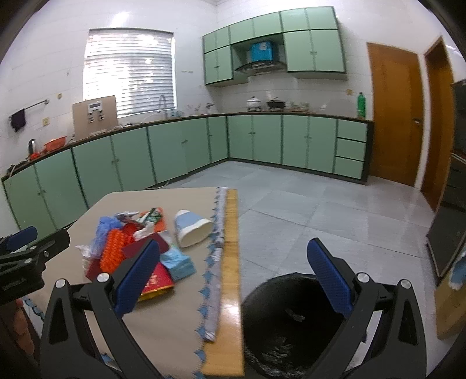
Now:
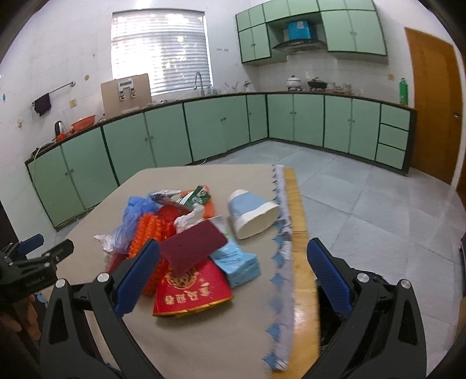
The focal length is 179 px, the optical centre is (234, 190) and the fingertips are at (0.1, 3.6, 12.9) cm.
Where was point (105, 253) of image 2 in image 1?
[84, 259]
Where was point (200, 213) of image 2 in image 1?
[151, 228]
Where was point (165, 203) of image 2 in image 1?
[127, 221]
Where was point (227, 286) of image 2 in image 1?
[170, 278]
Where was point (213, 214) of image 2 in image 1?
[163, 229]
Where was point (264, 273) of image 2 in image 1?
[198, 270]
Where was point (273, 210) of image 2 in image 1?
[207, 225]
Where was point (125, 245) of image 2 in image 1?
[99, 252]
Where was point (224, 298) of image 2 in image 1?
[167, 285]
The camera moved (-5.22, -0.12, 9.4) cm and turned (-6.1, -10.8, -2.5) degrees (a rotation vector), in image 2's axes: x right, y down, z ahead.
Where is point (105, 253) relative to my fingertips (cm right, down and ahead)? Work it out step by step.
Match in image 1: (84, 259)
Lens distortion: too large to triangulate
Depth: about 21.9 cm
Right of the camera: about -20.7 cm
Down from the camera: about 10.1 cm
From the fingertips = (right, down, depth) - fingertips = (-20.7, 10.1, 21.9) - (0.1, 3.6, 12.9) = (-20.8, 6.5, 9.0) cm
Would the fingertips close on that exact spot? no
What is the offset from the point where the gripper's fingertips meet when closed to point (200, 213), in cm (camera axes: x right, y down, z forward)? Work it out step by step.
Match in image 1: (151, 228)
Lens distortion: too large to triangulate
Depth: about 24.8 cm
Right of the camera = (x - centre x) * depth / focal length = (200 - 234) * 24.8 / 179 = -4.7 cm
Down from the camera = (y - centre y) * depth / focal length = (213 - 190) * 24.8 / 179 = 3.2 cm
From the fingertips = (right, down, depth) - fingertips = (-4.7, 3.2, 24.8) - (0.1, 3.6, 12.9) = (-4.8, -0.4, 11.9) cm
Would the fingertips close on that exact spot? no
